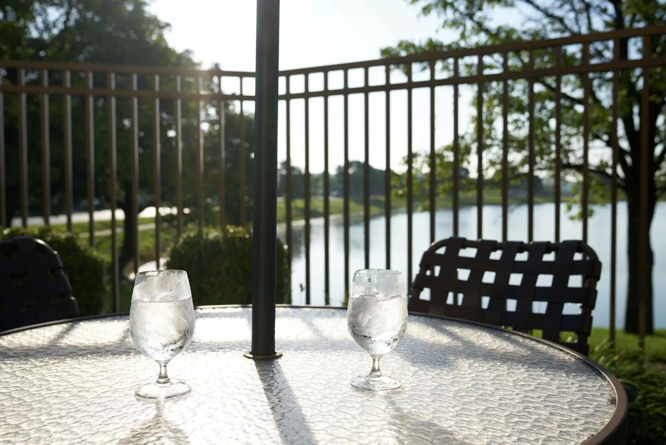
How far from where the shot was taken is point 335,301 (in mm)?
3941

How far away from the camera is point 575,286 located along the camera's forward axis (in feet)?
4.88

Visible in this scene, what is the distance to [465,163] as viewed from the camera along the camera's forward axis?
673cm

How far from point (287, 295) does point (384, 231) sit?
2.31 ft

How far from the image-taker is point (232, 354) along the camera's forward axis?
995 mm

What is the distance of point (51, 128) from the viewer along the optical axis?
12.4 meters

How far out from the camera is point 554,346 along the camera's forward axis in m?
1.06

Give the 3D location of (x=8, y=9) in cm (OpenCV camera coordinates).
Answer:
(-668, -439, 1221)

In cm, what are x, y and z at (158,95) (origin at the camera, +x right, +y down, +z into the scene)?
(-109, -79, 370)

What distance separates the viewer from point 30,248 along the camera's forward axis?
1.62 m

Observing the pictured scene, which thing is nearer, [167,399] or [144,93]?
[167,399]

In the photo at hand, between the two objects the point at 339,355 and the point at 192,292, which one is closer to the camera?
the point at 339,355

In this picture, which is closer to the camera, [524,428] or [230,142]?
[524,428]

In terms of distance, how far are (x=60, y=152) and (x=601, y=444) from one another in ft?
44.5

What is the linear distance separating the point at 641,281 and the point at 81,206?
24277 mm

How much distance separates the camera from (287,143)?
3.72 m

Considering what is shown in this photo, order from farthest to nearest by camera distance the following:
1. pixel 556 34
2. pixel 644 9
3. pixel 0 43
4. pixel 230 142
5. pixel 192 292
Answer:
pixel 230 142 > pixel 0 43 > pixel 556 34 > pixel 644 9 > pixel 192 292

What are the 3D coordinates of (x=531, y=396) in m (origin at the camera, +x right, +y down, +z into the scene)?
(0.27, 0.23, 0.80)

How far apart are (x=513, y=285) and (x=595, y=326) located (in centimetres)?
813

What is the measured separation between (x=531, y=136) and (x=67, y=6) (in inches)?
522

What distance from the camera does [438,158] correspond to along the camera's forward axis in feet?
26.0

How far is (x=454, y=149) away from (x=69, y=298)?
2.04 m

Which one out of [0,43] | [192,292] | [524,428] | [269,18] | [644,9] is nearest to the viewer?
[524,428]
